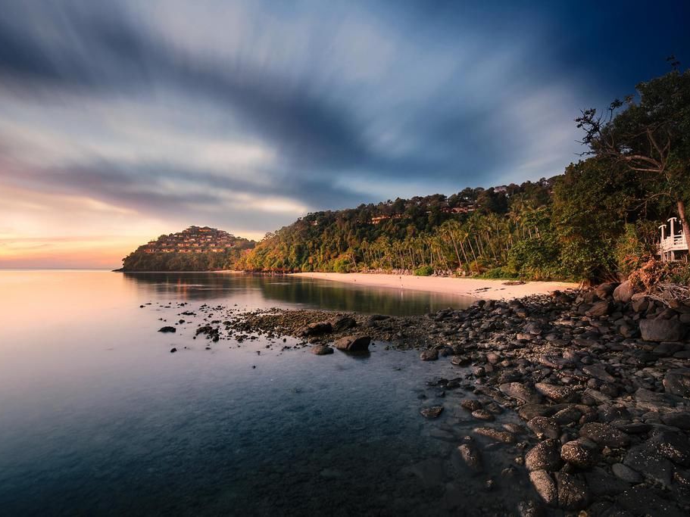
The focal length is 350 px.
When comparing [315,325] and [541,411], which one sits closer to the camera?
[541,411]

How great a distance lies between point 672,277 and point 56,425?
97.3 ft

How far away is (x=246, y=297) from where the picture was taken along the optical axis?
50.0 m

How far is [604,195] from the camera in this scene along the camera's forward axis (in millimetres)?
26512

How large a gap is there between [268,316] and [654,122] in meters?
31.1

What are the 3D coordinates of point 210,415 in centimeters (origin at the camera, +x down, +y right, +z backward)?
(468, -396, -1046)

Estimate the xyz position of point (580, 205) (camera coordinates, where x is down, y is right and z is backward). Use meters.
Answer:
(-4.33, 19.30, -27.89)

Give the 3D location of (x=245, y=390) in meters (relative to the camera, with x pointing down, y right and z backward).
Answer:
(4.65, -3.51, -12.40)

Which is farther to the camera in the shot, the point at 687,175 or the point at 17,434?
the point at 687,175

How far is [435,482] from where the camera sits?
656 centimetres

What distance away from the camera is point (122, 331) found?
84.6 ft

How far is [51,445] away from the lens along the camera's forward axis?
9.23 metres

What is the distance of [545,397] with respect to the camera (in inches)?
379

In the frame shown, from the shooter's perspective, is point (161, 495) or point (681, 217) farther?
point (681, 217)

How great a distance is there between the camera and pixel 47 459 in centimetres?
851

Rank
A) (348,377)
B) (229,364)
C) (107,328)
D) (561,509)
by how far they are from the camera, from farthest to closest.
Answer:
(107,328), (229,364), (348,377), (561,509)

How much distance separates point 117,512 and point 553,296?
31839mm

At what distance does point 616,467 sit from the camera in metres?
6.12

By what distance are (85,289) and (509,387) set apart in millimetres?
81287

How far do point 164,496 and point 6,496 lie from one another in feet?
10.8

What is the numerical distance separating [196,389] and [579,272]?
101ft

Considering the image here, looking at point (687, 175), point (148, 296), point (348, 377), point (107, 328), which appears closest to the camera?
point (348, 377)

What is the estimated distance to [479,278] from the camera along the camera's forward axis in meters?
60.9
